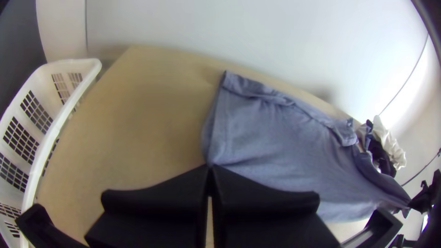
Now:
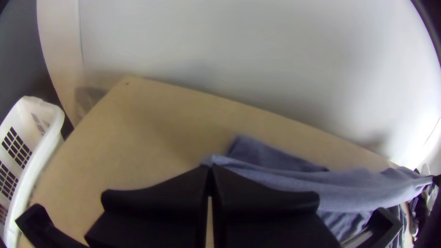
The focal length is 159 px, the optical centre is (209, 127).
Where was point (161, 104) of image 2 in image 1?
[160, 56]
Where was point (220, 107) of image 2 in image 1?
[192, 57]
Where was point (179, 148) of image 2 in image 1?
[172, 72]
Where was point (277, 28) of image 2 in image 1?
[228, 14]
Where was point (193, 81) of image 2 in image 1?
[175, 49]
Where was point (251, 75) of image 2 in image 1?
[212, 43]
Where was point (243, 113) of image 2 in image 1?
[205, 60]
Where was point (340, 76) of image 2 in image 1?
[275, 42]
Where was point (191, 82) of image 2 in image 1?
[174, 49]
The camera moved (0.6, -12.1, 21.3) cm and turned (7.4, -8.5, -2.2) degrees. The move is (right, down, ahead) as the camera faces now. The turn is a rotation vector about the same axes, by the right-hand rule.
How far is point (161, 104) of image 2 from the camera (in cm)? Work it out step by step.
Match in image 1: (160, 56)
Lens distortion: too large to triangulate
Depth ≈ 25.4 cm
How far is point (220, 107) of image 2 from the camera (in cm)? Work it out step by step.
Match in image 1: (192, 57)
Lens distortion: too large to triangulate
Depth ≈ 26.9 cm
